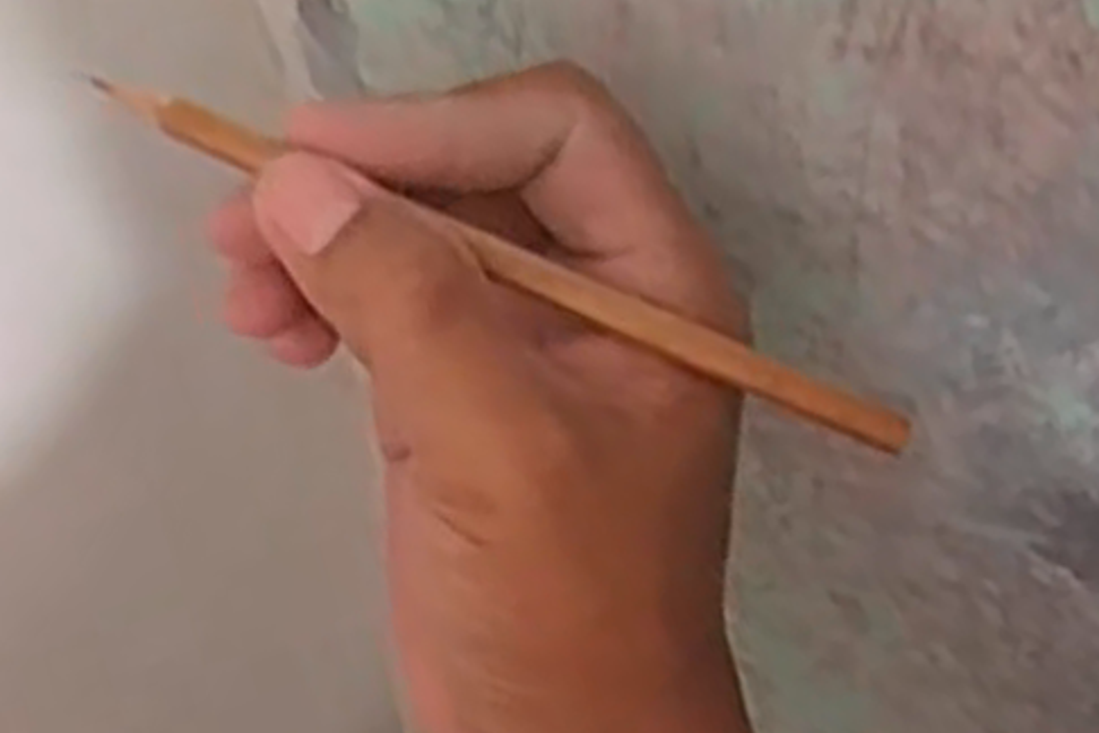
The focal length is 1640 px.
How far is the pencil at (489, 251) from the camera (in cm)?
27.7
